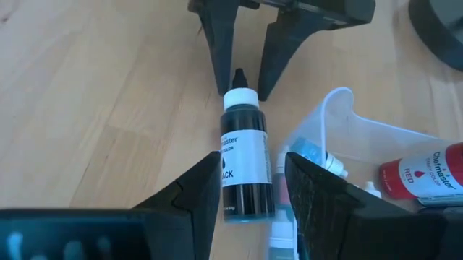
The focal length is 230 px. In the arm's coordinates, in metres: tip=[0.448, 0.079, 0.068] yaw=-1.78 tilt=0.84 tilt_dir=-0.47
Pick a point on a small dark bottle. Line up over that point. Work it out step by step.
Small dark bottle: pixel (247, 174)
Going straight down, the gripper lands at: (228, 188)
Offset right in the image ≈ 0.010 m
Offset up in the image ≈ 0.008 m
Image right, in the arm's axes = (cos(yaw), sin(yaw)) = (cos(-1.78), sin(-1.78)) = (-0.208, -0.978)
Image up, in the arm's axes = (-sin(yaw), cos(yaw)) = (0.978, -0.208)
Move = offset right × image right + offset up × image up = 0.010 × (-0.208, -0.978) + 0.008 × (0.978, -0.208) = (0.006, -0.011) m
New position = tip + move = (0.448, 0.079) + (0.006, -0.011) = (0.454, 0.068) m
Distance to move = √(0.006² + (-0.011)²) = 0.013 m
Lined up already (within 0.02 m)? 0.013 < 0.02, so yes
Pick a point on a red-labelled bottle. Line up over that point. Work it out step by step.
Red-labelled bottle: pixel (425, 174)
Going straight down, the gripper lands at: (228, 188)
Offset right in the image ≈ 0.153 m
Offset up in the image ≈ 0.016 m
Image right, in the arm's axes = (cos(yaw), sin(yaw)) = (cos(-1.78), sin(-1.78)) = (-0.208, -0.978)
Image up, in the arm's axes = (-sin(yaw), cos(yaw)) = (0.978, -0.208)
Move = offset right × image right + offset up × image up = 0.153 × (-0.208, -0.978) + 0.016 × (0.978, -0.208) = (-0.016, -0.153) m
New position = tip + move = (0.448, 0.079) + (-0.016, -0.153) = (0.432, -0.074) m
Distance to move = √((-0.016)² + (-0.153)²) = 0.154 m
Lined up already (within 0.02 m)? 0.154 ≥ 0.02, so no
